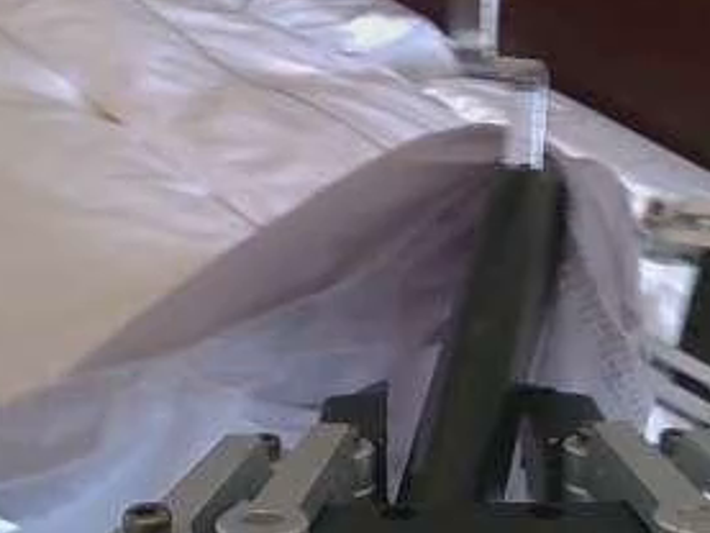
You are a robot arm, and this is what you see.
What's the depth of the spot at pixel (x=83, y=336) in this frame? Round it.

Maybe 66 centimeters.

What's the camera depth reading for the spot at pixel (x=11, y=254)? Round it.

71 centimeters.

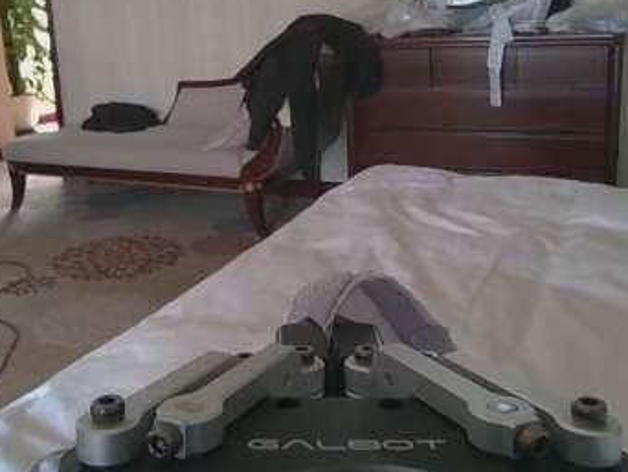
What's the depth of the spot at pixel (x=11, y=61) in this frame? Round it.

Maybe 516 centimeters.

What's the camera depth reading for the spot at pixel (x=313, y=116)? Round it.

303 centimeters.

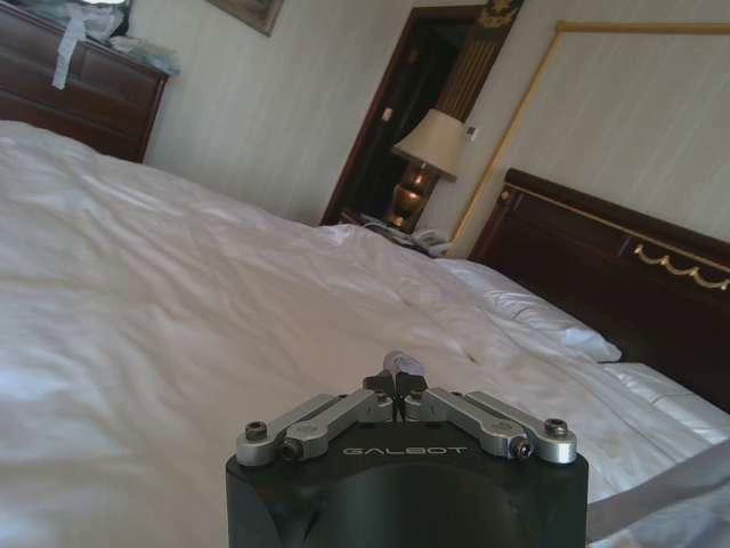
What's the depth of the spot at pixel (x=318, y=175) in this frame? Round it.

Maybe 387 centimeters.

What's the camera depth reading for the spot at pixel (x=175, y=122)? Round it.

315 centimeters.

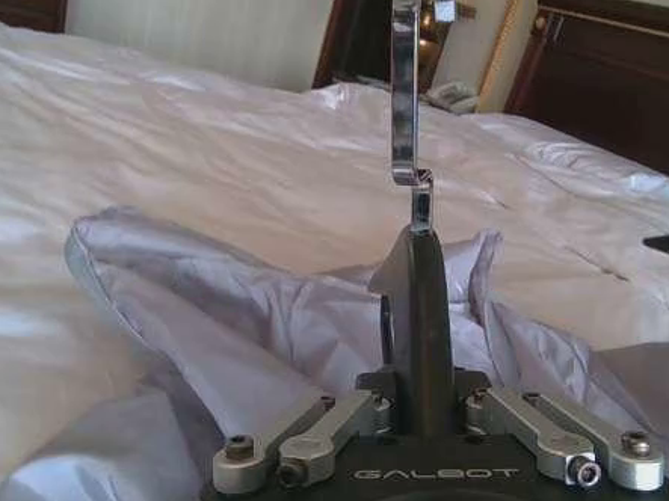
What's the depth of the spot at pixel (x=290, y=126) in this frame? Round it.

Maybe 133 centimeters.

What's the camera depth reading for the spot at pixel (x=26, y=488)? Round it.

27 centimeters.

